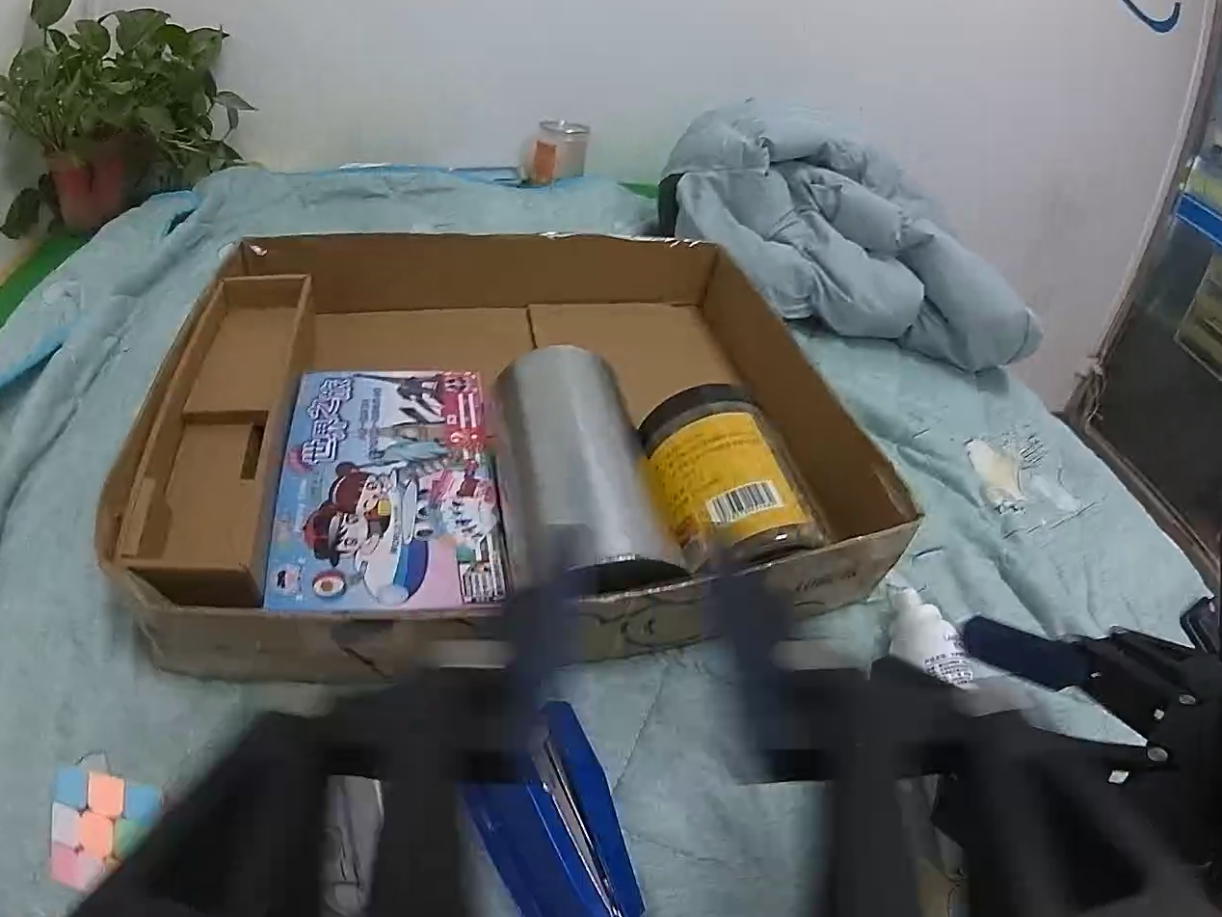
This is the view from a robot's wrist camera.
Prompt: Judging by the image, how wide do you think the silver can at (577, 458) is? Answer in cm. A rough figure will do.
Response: It measures about 8 centimetres.

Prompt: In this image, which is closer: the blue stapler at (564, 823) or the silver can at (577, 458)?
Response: The blue stapler sits closer.

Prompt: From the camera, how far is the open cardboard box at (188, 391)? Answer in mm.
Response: 312 millimetres or so.

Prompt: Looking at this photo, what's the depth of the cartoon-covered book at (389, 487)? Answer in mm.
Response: It's about 316 millimetres away.

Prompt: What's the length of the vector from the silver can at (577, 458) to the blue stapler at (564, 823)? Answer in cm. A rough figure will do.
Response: 18 centimetres

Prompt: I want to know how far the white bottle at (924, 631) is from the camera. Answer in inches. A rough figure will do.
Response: About 12 inches.

